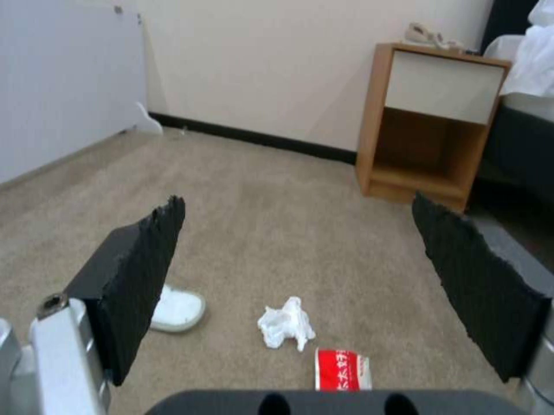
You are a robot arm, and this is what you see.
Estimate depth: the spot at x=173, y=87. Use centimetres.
approximately 146.2 centimetres
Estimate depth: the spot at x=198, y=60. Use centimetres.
approximately 139.1 centimetres
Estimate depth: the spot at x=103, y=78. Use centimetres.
approximately 117.5 centimetres
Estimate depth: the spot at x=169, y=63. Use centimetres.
approximately 142.2 centimetres
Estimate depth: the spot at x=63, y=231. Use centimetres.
approximately 73.4 centimetres
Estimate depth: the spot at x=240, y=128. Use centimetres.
approximately 147.8 centimetres
